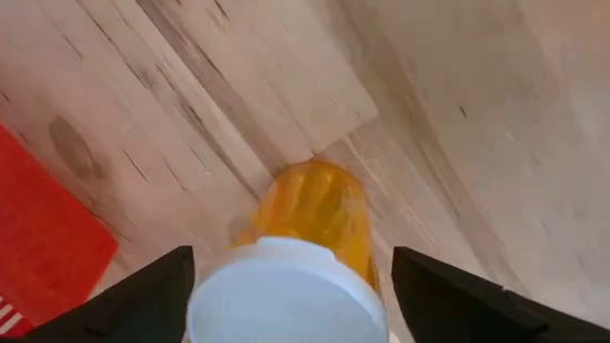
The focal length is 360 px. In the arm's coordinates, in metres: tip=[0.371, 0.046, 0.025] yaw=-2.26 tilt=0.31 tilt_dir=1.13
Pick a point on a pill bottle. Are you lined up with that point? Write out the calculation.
Pill bottle: at (301, 287)
Where the gripper would land: (298, 259)
Gap right in the image ≈ 0.007 m
Gap up in the image ≈ 0.017 m (measured in the arm's xy plane; from this camera angle, the point appears below the landing spot)
Image right, in the arm's axes = (cos(yaw), sin(yaw)) = (cos(-2.26), sin(-2.26)) = (-0.636, -0.772)
Image up, in the arm's axes = (-sin(yaw), cos(yaw)) = (0.772, -0.636)
Move = gap right × image right + gap up × image up = 0.007 × (-0.636, -0.772) + 0.017 × (0.772, -0.636) = (0.009, -0.016) m
Target = tip + move = (0.371, 0.046) + (0.009, -0.016) = (0.380, 0.030) m
Length of the move = √(0.009² + (-0.016)²) = 0.018 m
Lined up (within 0.02 m)? 0.018 < 0.02, so yes
